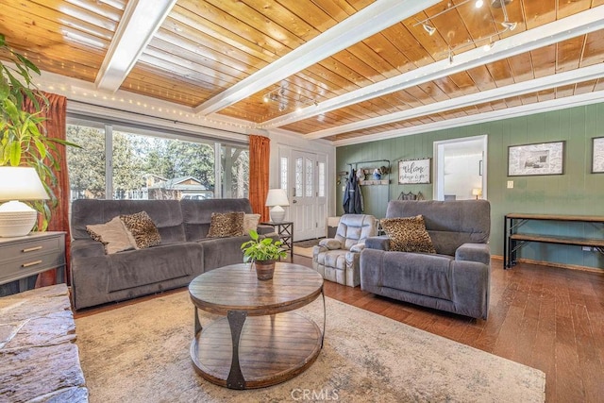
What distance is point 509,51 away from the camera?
7.95 feet

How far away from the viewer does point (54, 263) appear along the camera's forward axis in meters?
2.43

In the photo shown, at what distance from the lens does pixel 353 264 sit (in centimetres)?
311

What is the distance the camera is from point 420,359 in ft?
5.77

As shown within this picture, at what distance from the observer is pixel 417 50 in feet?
8.39

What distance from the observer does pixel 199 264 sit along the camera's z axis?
318 centimetres

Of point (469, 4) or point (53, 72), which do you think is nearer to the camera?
point (469, 4)

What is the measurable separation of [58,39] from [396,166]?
5348 mm

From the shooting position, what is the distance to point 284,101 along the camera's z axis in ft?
13.0

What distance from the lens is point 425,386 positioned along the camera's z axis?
151 cm

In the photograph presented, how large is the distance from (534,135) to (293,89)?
12.4ft

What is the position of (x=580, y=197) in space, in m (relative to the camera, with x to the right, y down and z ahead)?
(3.96, -0.05, 3.86)

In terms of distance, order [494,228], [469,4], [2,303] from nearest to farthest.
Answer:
[2,303] → [469,4] → [494,228]

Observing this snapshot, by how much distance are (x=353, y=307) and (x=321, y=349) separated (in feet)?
2.74

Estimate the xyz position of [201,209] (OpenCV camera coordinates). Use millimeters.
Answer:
(-1421, 120, 3846)

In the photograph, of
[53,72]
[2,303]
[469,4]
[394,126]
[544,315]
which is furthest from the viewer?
[394,126]

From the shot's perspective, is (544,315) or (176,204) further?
(176,204)

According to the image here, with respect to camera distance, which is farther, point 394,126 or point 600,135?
point 394,126

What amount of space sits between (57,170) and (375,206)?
5322 millimetres

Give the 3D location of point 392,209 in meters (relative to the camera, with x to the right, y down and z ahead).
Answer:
(1.11, 0.09, 3.35)

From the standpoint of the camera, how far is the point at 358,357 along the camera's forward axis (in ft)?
5.82

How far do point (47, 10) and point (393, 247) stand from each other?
3.51m

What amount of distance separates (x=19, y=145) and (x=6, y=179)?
14.3 inches
